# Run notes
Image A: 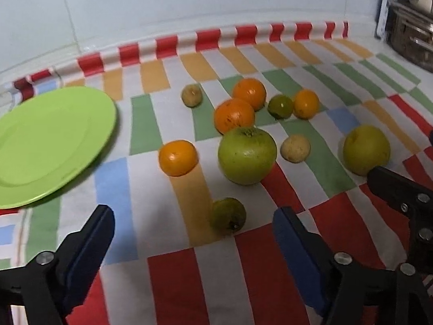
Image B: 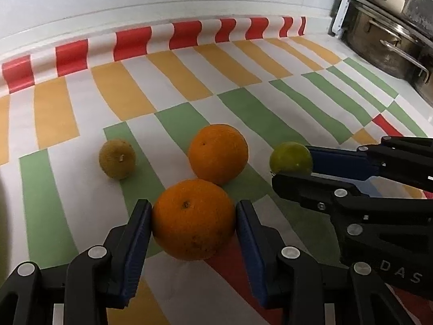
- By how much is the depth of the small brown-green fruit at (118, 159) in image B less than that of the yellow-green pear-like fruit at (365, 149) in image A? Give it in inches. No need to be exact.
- 1 inch
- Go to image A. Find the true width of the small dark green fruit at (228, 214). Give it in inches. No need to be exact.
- about 1 inch
